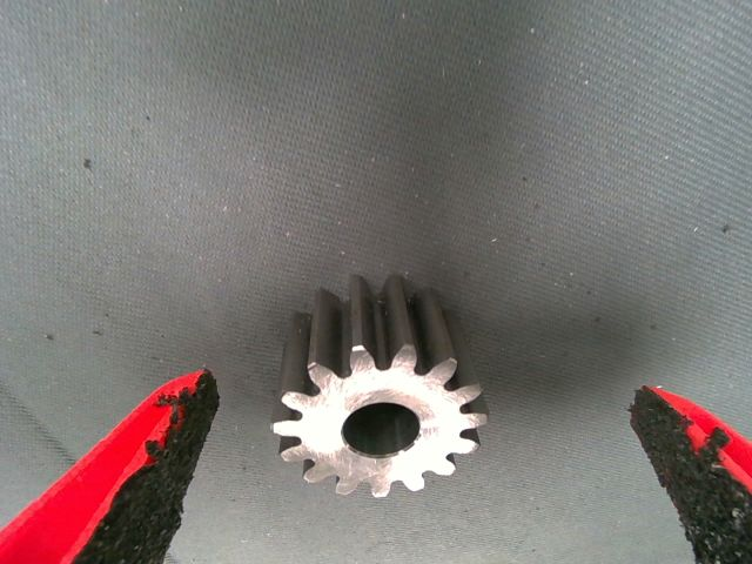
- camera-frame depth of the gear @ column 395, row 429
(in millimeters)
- about 94 mm
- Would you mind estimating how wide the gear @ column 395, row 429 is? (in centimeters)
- about 3.9 cm
